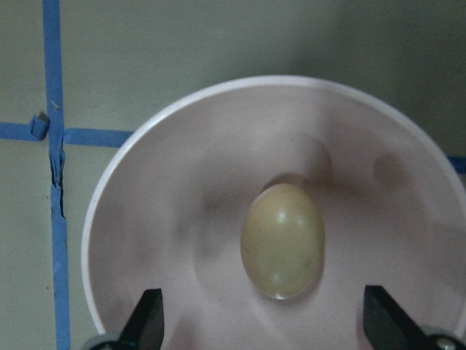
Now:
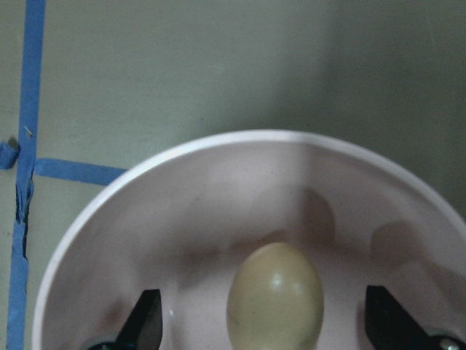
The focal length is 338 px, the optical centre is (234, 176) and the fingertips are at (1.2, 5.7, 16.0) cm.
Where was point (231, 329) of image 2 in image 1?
[245, 259]
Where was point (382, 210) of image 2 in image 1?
[375, 149]
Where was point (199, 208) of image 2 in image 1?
[210, 159]
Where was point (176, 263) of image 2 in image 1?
[194, 210]
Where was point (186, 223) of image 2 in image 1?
[200, 173]
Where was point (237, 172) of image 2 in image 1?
[241, 125]
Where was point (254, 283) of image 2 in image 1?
[262, 218]
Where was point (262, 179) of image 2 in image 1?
[265, 128]
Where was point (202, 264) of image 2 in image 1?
[216, 210]
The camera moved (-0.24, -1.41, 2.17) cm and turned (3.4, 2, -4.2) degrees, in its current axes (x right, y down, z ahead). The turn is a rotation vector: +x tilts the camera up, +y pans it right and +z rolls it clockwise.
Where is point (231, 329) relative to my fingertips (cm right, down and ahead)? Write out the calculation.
Same point in image 1: (245, 259)
Lens distortion: small
With the camera's turn undone = (245, 259) rotated by (-3.4, -2, 4.2) degrees = (226, 281)
Shift in y = 281 - 329 = -48 px
Pixels from centre = 281 - 176 = 105 px
Depth = (focal length * move down - pixels from centre * move ahead) / shift = (338 * (-1.41) - 105 * 2.17) / (-48) = (-476.58 - 227.85) / (-48) = -704.43 / (-48) = 14.7 cm
Right of the camera = (x - centre x) * depth / focal length = (231 - 234) * 14.7 / 338 = -0.1 cm
Down from the camera = (y - centre y) * depth / focal length = (329 - 176) * 14.7 / 338 = 6.7 cm
Offset = (right, down, depth) - fingertips = (-0.1, 6.7, 14.7) - (1.2, 5.7, 16.0) = (-1.3, 1.0, -1.3) cm
Between the fingers? yes
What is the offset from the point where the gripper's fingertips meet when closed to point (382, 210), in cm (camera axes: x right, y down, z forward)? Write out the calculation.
Same point in image 1: (375, 149)
Lens distortion: small
With the camera's turn undone = (375, 149) rotated by (-3.4, -2, 4.2) degrees = (362, 179)
Shift in y = 179 - 210 = -31 px
Pixels from centre = 179 - 176 = 3 px
Depth = (focal length * move down - pixels from centre * move ahead) / shift = (338 * (-1.41) - 3 * 2.17) / (-31) = (-476.58 - 6.51) / (-31) = -483.09 / (-31) = 15.6 cm
Right of the camera = (x - centre x) * depth / focal length = (382 - 234) * 15.6 / 338 = 6.8 cm
Down from the camera = (y - centre y) * depth / focal length = (210 - 176) * 15.6 / 338 = 1.6 cm
Offset = (right, down, depth) - fingertips = (6.8, 1.6, 15.6) - (1.2, 5.7, 16.0) = (5.6, -4.1, -0.4) cm
Between the fingers? no
